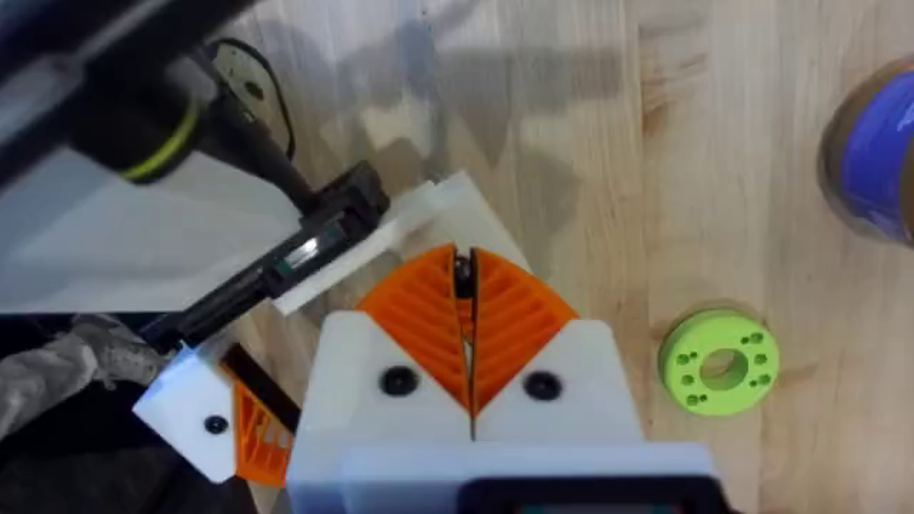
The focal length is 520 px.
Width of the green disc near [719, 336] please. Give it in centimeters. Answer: It's about 9.0 centimeters across.
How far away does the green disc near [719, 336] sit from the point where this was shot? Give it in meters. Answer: Roughly 0.396 meters from the viewpoint.
